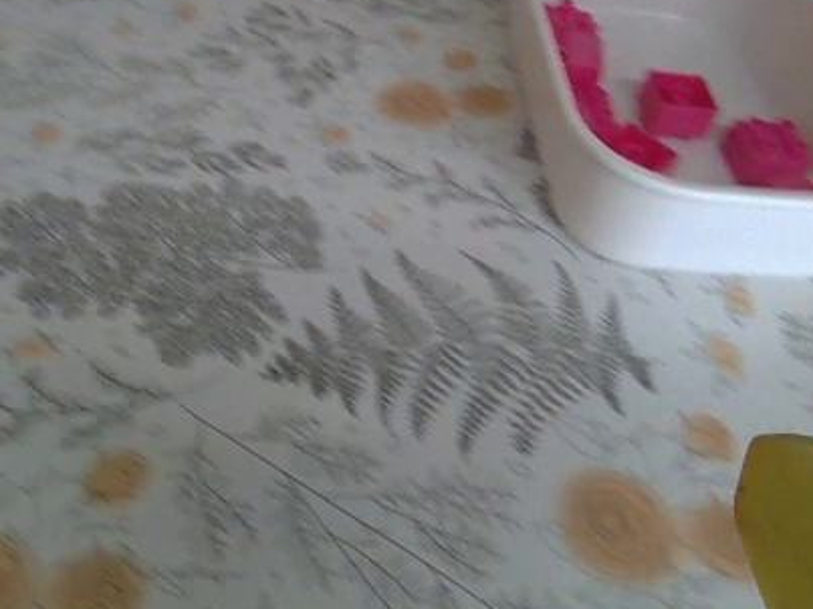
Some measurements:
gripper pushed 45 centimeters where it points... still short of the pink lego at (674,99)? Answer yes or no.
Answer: no
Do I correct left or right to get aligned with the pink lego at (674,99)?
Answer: right
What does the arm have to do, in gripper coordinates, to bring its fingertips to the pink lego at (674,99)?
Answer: 17.9 centimeters to the right, 6.3 centimeters down, 32.6 centimeters forward
